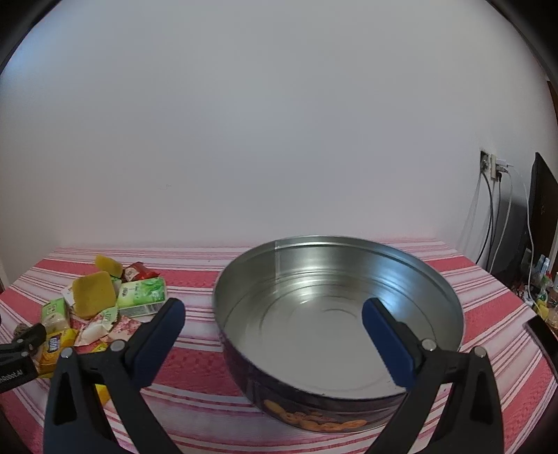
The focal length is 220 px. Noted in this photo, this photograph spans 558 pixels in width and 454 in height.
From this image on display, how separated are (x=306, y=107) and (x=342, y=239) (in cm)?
25.9

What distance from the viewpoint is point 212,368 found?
177 millimetres

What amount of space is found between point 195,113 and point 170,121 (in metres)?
0.058

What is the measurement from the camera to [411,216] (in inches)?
18.07

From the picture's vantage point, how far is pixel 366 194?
434 mm

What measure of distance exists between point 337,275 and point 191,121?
38.7 centimetres

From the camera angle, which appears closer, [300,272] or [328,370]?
[328,370]

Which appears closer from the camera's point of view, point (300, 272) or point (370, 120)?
point (300, 272)

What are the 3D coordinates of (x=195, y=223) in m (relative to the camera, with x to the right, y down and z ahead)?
(-0.167, -0.028, 0.443)

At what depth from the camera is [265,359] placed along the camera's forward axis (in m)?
0.189

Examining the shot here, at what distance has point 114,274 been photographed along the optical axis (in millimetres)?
276

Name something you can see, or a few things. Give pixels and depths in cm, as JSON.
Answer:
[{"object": "round tin", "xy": [335, 314], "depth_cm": 24.9}]

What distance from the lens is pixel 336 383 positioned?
0.158 meters

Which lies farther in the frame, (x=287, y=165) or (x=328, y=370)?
(x=287, y=165)

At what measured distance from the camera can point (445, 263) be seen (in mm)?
347

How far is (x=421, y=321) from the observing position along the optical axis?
202 mm

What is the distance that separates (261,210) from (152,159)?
0.261m

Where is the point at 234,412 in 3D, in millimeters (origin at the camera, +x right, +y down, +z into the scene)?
(-32, 147, 133)
